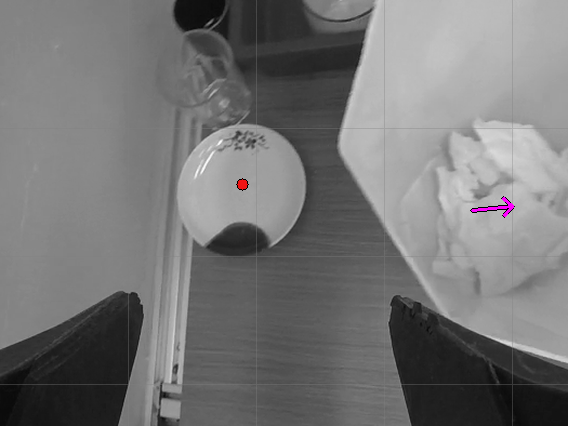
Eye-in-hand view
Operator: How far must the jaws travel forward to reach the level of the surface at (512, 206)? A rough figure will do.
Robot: Looks like 195 mm.
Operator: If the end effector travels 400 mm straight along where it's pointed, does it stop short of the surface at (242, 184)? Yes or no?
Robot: no
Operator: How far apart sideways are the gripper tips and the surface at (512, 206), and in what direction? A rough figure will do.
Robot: From here, 222 mm to the right.
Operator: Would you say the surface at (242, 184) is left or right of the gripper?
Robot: Should be left.
